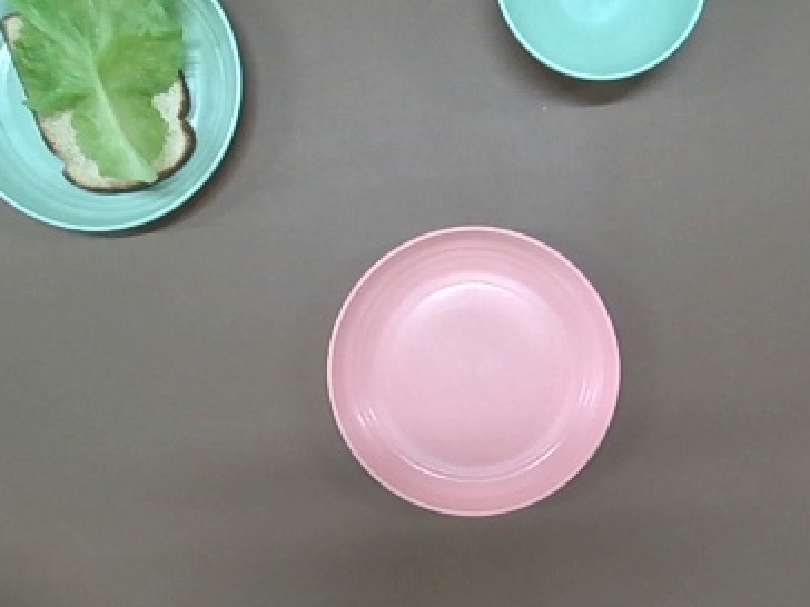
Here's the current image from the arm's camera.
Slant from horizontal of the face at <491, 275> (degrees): 12 deg
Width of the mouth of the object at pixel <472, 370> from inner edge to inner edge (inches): 7.1in
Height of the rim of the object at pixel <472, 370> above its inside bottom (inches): 0.6in
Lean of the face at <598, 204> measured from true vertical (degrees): 90 deg
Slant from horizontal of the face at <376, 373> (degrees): 17 deg
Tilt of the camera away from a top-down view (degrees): 5 deg
